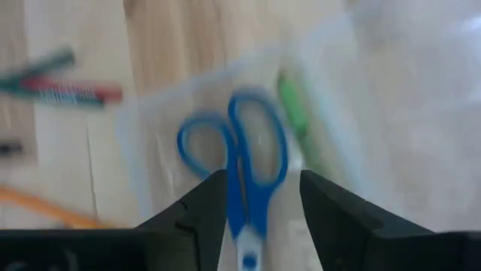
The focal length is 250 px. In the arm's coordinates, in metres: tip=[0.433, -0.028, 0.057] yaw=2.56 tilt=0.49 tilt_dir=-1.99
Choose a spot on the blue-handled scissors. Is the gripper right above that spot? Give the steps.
Blue-handled scissors: pixel (240, 162)
Spot straight below the gripper: (264, 175)
Offset right in the picture ≈ -0.018 m
Offset up in the picture ≈ 0.009 m
Picture right, in the arm's axes = (cos(yaw), sin(yaw)) = (cos(2.56), sin(2.56)) = (-0.836, 0.549)
Picture up, in the arm's axes = (-sin(yaw), cos(yaw)) = (-0.549, -0.836)
Move = offset right × picture right + offset up × picture up = -0.018 × (-0.836, 0.549) + 0.009 × (-0.549, -0.836) = (0.010, -0.017) m
Target = tip + move = (0.433, -0.028) + (0.010, -0.017) = (0.443, -0.045) m
Distance to move = √(0.010² + (-0.017)²) = 0.01972 m
Lined up (within 0.02 m)? 0.01972 < 0.02, so yes
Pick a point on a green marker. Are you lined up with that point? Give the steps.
Green marker: pixel (295, 113)
Spot straight below the gripper: (264, 175)
Offset right in the picture ≈ 0.023 m
Offset up in the picture ≈ 0.045 m
Picture right, in the arm's axes = (cos(yaw), sin(yaw)) = (cos(2.56), sin(2.56)) = (-0.836, 0.549)
Picture up, in the arm's axes = (-sin(yaw), cos(yaw)) = (-0.549, -0.836)
Move = offset right × picture right + offset up × picture up = 0.023 × (-0.836, 0.549) + 0.045 × (-0.549, -0.836) = (-0.044, -0.025) m
Target = tip + move = (0.433, -0.028) + (-0.044, -0.025) = (0.389, -0.053) m
Distance to move = √((-0.044)² + (-0.025)²) = 0.051 m
Lined up (within 0.02 m)? 0.051 ≥ 0.02, so no
